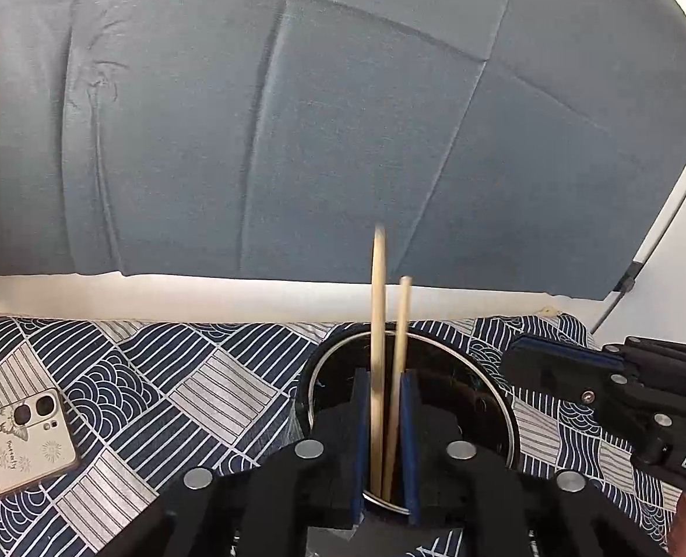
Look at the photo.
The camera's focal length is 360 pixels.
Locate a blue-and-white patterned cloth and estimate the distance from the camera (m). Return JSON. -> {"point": [163, 379], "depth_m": 0.287}
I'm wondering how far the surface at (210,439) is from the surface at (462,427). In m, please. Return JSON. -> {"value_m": 0.197}
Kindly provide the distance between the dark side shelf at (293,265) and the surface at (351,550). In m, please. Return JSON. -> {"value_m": null}
